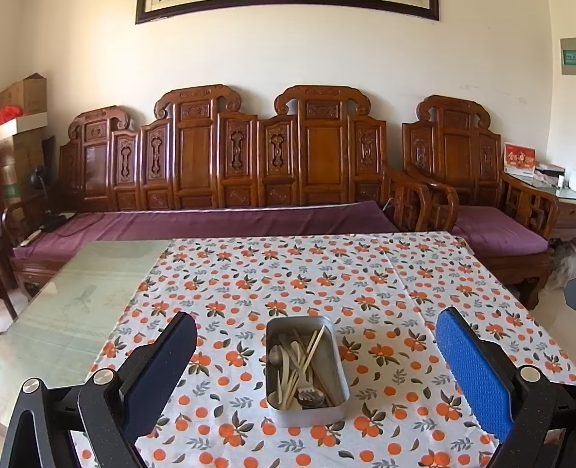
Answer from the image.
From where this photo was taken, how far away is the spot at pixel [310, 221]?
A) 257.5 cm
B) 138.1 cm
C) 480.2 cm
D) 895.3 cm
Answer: B
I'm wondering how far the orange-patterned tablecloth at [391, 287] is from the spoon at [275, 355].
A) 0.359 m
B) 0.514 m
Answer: A
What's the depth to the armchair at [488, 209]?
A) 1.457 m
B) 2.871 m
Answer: A
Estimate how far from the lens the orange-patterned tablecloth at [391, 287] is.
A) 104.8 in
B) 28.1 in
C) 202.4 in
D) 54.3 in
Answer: B
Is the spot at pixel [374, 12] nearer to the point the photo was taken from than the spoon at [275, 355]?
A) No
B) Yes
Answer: A
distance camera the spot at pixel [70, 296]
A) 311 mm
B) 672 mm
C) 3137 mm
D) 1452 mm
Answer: B
